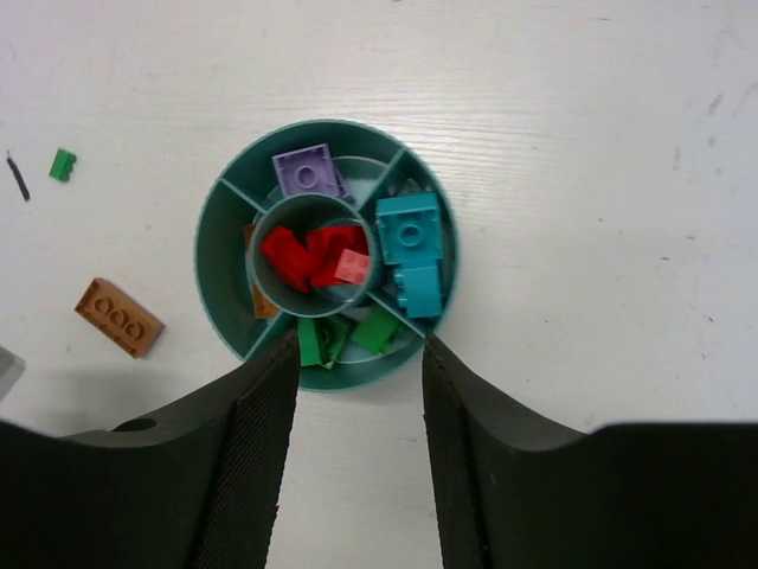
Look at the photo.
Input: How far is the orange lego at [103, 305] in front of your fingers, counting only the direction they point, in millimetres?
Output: 138 mm
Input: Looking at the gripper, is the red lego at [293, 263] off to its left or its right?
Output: left
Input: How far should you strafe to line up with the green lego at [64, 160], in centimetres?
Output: left 24.5 cm
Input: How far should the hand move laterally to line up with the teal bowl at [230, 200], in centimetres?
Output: left 8.5 cm
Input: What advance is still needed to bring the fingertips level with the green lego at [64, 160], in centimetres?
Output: 22.7 cm
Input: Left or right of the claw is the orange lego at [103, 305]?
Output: left
